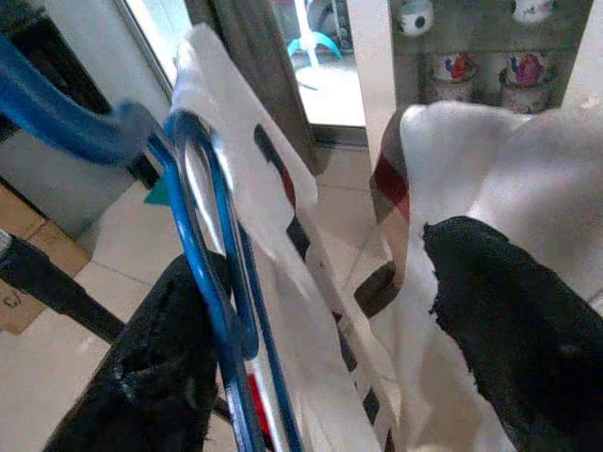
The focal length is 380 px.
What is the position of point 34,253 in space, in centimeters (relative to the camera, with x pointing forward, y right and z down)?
(28.1, -20.2, 2.8)

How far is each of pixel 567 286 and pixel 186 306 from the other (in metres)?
0.07

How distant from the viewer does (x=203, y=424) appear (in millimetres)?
66

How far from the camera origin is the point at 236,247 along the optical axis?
100 mm

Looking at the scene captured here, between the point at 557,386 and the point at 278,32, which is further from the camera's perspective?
the point at 278,32

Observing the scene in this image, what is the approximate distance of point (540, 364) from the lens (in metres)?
0.06

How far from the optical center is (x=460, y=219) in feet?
0.32

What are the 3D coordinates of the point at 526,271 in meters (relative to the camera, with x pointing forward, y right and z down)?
(0.072, 0.043, 0.010)

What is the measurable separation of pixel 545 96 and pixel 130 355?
653mm

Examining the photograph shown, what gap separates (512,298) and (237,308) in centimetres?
5.6

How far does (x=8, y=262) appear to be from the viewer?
260mm

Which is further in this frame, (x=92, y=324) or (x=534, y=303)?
(x=92, y=324)

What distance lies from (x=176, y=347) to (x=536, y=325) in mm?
62

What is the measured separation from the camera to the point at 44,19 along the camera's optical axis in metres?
1.08

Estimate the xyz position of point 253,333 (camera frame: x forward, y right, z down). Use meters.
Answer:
(0.083, -0.011, 0.026)

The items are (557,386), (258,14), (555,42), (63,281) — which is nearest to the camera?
(557,386)

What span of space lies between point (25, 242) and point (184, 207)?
0.27m

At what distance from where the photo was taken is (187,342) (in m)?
0.07

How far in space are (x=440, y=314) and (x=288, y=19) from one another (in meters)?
1.11

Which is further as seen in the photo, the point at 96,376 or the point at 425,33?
the point at 425,33

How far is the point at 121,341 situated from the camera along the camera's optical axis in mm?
64

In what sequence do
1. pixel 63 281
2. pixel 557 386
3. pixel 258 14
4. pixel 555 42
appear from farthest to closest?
1. pixel 258 14
2. pixel 555 42
3. pixel 63 281
4. pixel 557 386

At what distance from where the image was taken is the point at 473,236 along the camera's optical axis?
87mm
